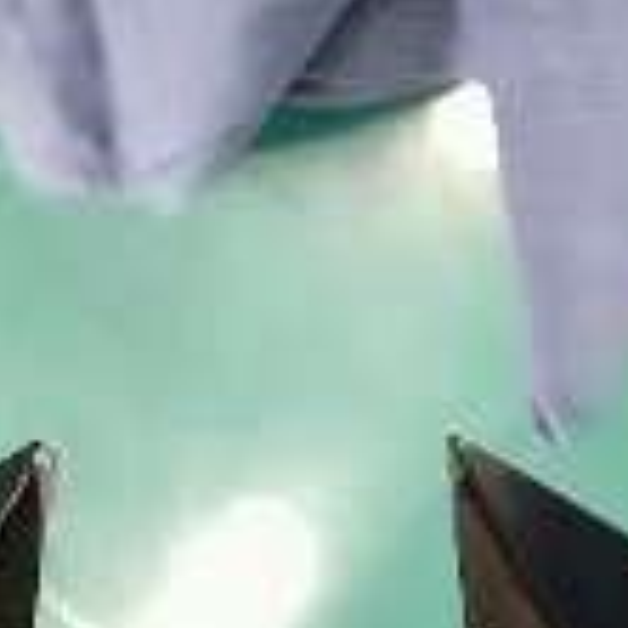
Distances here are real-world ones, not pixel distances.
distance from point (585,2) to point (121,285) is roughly 14.6 cm
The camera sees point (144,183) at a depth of 33.0 cm.
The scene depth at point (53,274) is 36.2 cm.
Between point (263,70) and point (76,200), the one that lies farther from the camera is point (76,200).
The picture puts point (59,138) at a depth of 33.7 cm.
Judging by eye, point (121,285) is 34.9 cm from the camera.
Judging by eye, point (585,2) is 26.5 cm from the camera.
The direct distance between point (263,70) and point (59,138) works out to 6.8 cm.
